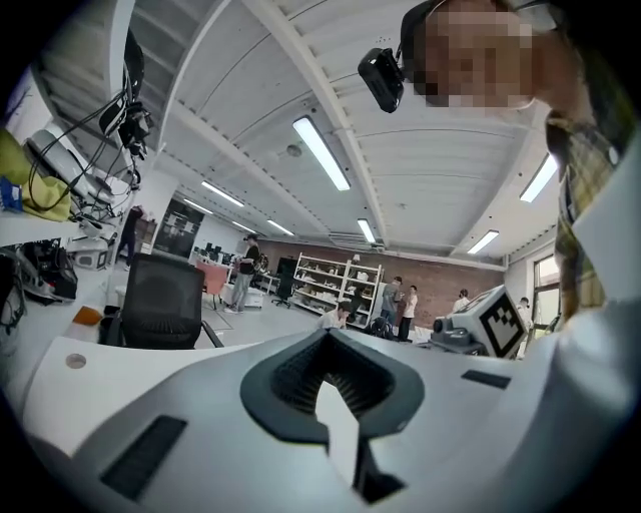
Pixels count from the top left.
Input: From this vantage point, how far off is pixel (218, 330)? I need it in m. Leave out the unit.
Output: 1.866
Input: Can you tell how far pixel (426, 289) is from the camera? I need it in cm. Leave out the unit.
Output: 385.3
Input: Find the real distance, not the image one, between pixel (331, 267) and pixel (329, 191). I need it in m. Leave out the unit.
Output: 2.690
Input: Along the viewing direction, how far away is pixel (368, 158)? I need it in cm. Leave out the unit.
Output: 187.1
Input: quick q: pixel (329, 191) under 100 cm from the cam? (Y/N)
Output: N
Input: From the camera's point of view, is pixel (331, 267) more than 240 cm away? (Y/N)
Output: Y
